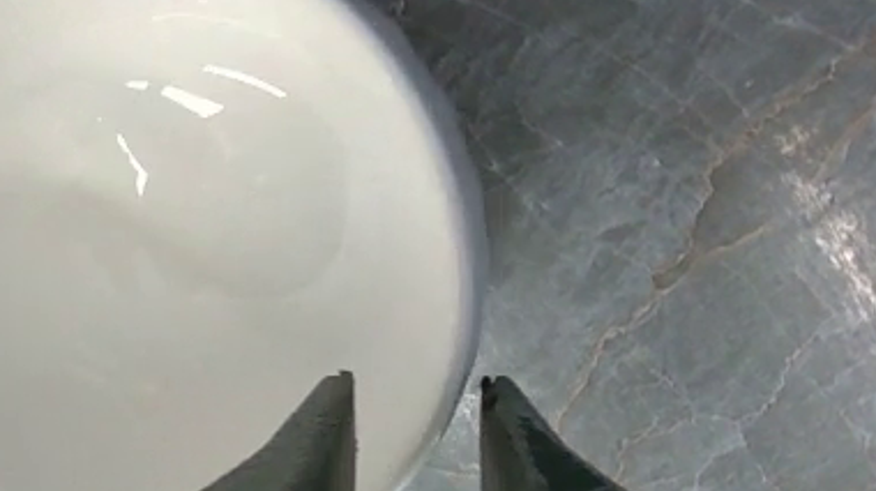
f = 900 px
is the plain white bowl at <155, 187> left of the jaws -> Yes
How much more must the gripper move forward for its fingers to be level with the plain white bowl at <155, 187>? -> 5.5 centimetres
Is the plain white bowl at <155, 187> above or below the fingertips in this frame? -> Above
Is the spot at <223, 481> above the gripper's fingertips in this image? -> No
